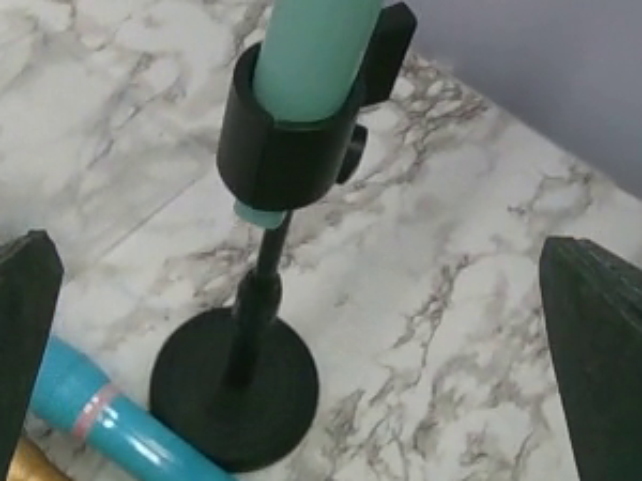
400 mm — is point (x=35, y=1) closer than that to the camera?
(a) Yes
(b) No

b

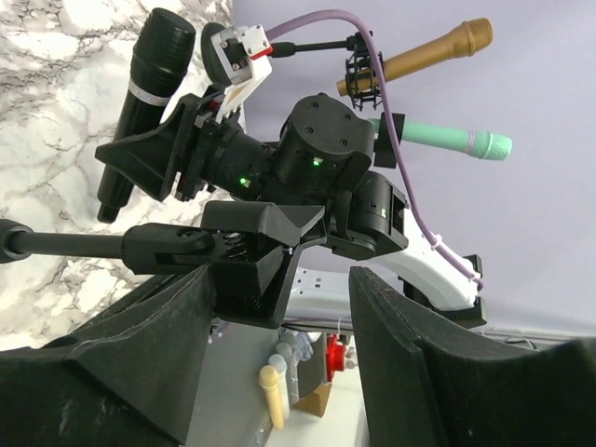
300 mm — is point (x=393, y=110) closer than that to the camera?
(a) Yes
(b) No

b

